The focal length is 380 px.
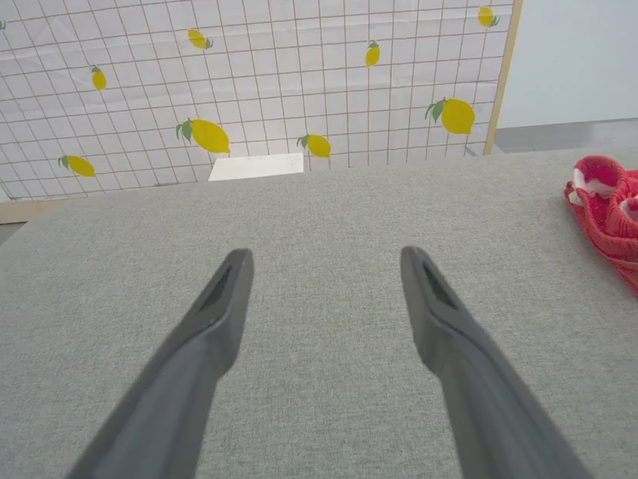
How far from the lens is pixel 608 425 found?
0.617 ft

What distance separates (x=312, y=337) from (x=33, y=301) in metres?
0.234

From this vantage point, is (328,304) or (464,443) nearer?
(464,443)

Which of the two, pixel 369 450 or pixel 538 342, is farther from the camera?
pixel 538 342

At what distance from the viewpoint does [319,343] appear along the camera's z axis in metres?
0.238

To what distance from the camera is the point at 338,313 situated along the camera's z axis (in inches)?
10.01

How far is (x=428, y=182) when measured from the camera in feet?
1.265

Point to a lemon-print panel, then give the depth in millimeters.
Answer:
(223,69), 799 millimeters

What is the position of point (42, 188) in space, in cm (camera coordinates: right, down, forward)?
(-73.6, -13.6, 96.7)

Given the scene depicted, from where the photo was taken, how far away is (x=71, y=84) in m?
0.800

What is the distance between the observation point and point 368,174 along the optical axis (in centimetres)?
41.1

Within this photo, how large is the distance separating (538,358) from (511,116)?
1075mm

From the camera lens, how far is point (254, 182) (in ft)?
1.384

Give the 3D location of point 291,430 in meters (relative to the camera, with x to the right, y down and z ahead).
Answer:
(-0.015, 0.102, 0.200)

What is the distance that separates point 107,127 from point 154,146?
0.112 metres

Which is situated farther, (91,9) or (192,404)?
(91,9)

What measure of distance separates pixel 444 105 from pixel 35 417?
905 mm

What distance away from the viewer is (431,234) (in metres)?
0.310
